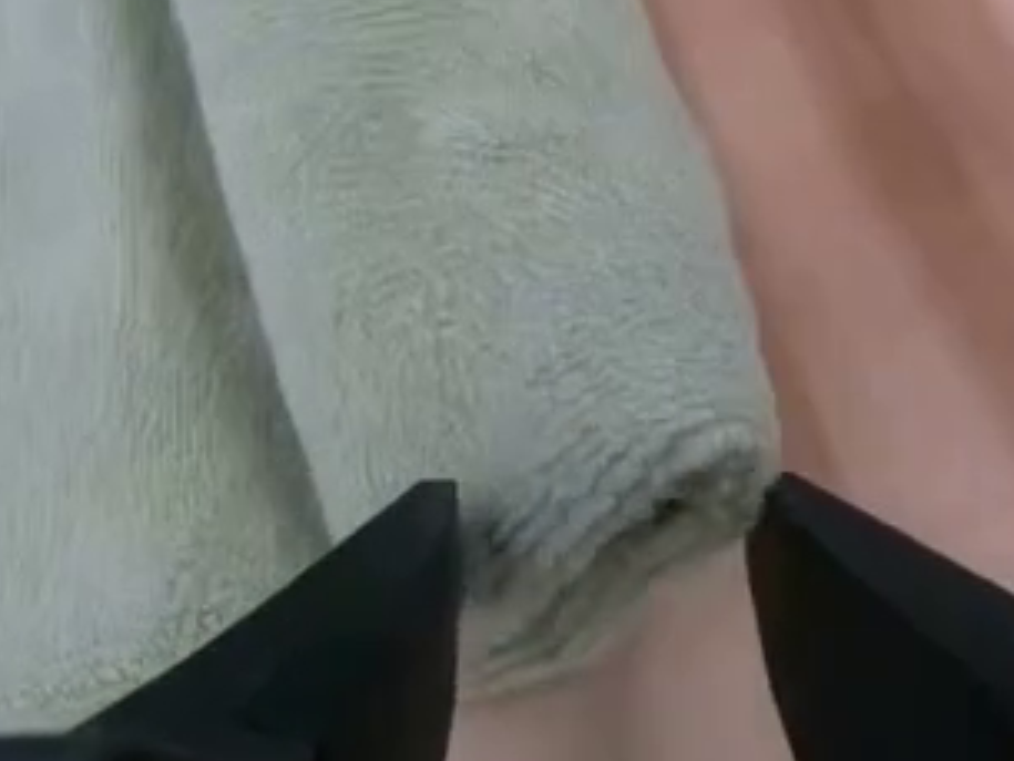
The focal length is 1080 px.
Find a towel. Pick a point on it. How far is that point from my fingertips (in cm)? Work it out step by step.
Where the fingertips would meet: pixel (598, 524), depth ≈ 11.0 cm
Towel: pixel (470, 187), depth ≈ 13.8 cm
Forward = object depth − fingertip depth = 13.8 − 11.0 = 2.8 cm
Right of the fingertips ≈ -1.4 cm
Down from the fingertips ≈ -3.8 cm
Straight-line distance = √(forward² + right² + down²) = √(2.8² + (-1.4)² + (-3.8)²) = 4.9 cm
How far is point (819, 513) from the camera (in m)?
0.093
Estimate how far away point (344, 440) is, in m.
0.129
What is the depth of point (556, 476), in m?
0.116
